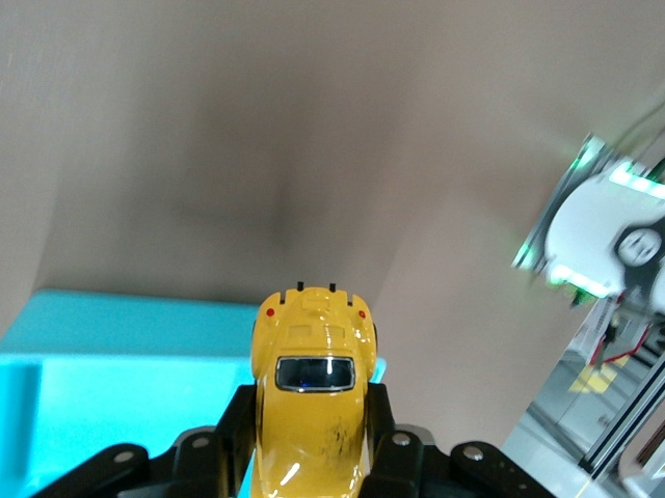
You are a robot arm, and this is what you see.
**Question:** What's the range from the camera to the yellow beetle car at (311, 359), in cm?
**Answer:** 13.7

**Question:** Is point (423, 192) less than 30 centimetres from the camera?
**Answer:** no

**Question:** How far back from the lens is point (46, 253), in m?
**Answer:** 0.330

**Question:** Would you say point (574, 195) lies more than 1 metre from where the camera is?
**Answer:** no

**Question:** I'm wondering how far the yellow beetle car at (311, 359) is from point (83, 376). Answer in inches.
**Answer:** 13.9

